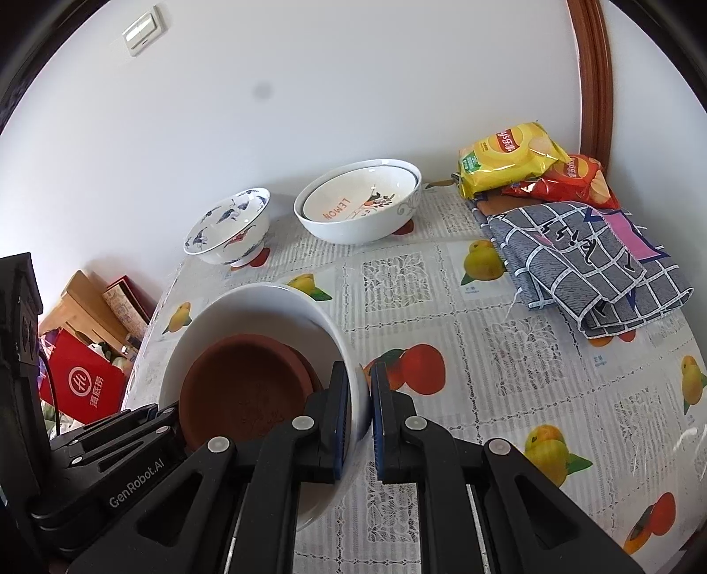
What's the depth to point 387,242? Report lengths in centimeters. Format: JSON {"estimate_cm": 38.3}
Find the folded grey checked cloth and give the pixel. Format: JSON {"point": [588, 261]}
Locate any clay dishes and estimate the distance from the camera (centimeters). Format: JSON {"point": [243, 389], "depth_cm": 12.3}
Point 308,439 closer than point 180,300? Format: JSON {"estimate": true}
